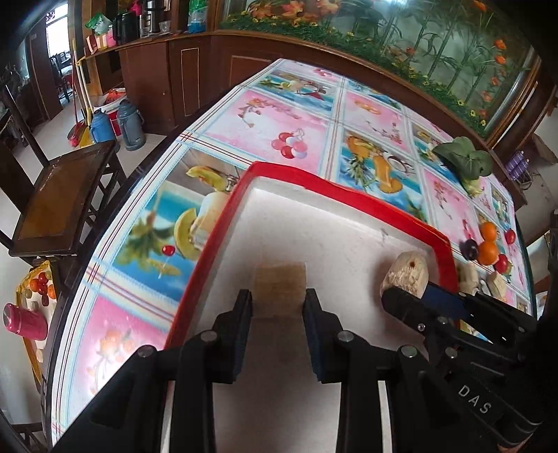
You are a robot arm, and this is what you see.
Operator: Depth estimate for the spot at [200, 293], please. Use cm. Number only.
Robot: 11.5
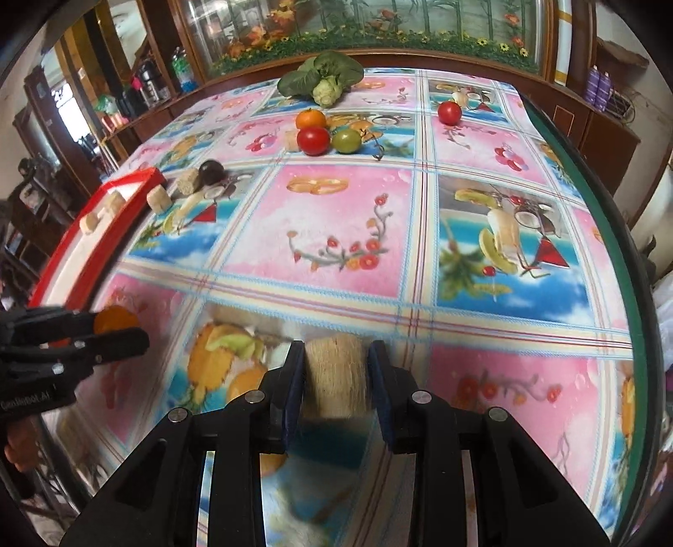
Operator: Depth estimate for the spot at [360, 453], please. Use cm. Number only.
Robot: 9.8
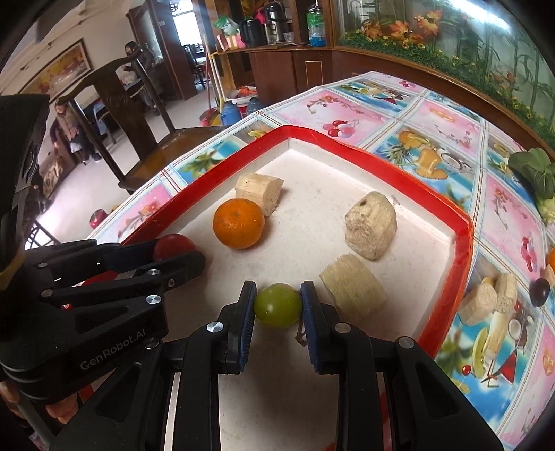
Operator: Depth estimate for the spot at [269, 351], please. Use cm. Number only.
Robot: 11.0
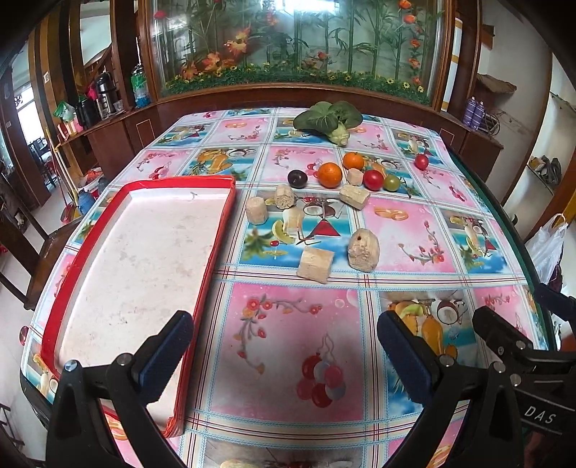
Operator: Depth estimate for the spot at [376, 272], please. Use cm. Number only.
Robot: 21.6
